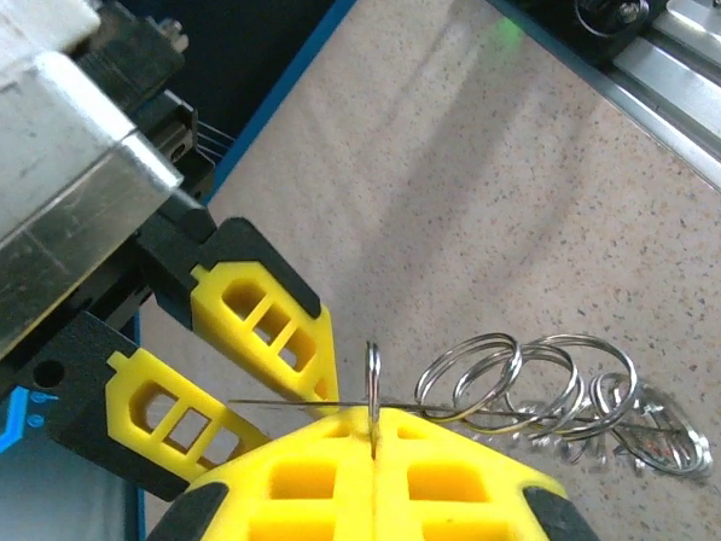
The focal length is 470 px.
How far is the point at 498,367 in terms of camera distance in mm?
315

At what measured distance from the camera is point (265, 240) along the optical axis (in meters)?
0.134

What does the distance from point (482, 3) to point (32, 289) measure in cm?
45.4

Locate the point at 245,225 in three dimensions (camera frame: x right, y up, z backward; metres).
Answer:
(-0.032, 0.013, -0.131)

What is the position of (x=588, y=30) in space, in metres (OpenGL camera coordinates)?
(0.159, 0.167, -0.320)

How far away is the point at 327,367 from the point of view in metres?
0.143

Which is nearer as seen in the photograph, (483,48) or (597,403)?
(597,403)

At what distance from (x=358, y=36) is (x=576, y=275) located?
1.314 feet

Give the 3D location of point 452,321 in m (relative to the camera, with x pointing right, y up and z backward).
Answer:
(0.069, -0.038, -0.353)

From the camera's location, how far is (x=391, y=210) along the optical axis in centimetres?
43.1

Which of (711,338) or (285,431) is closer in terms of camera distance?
(711,338)

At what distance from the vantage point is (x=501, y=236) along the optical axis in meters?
0.341

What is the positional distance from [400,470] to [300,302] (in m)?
0.076

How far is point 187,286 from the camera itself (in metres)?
0.120

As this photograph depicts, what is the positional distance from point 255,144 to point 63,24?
0.636 m

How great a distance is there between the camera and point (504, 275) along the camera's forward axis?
0.331m

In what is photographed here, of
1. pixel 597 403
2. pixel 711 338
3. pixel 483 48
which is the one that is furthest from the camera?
pixel 483 48

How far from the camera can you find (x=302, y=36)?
2.125ft

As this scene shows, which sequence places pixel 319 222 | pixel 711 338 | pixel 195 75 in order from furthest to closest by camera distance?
pixel 195 75 > pixel 319 222 > pixel 711 338

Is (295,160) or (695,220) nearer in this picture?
(695,220)

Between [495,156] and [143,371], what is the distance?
314 millimetres

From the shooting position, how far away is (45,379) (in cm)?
11.0

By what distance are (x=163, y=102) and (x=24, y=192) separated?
0.079m
